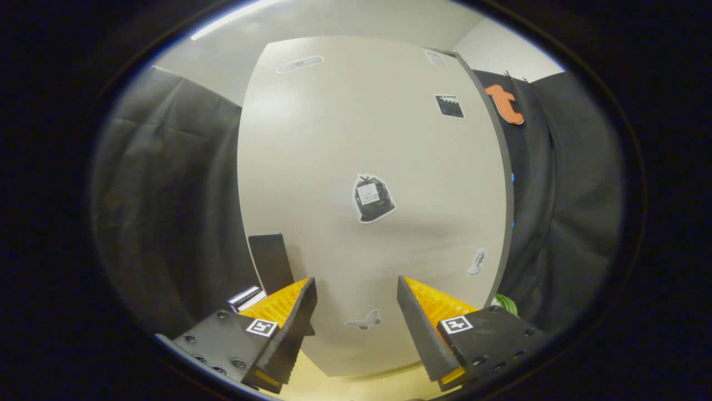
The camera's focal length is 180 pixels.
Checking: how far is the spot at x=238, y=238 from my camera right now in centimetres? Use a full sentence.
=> The distance from the camera to the spot at x=238, y=238 comes out to 70.8 cm.
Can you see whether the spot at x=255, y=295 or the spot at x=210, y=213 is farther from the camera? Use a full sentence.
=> Of the two, the spot at x=255, y=295 and the spot at x=210, y=213, the farther is the spot at x=210, y=213.
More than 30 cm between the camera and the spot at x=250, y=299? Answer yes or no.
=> Yes.
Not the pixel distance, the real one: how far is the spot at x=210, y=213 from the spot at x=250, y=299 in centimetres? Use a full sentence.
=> The real-world distance between the spot at x=210, y=213 and the spot at x=250, y=299 is approximately 45.1 cm.
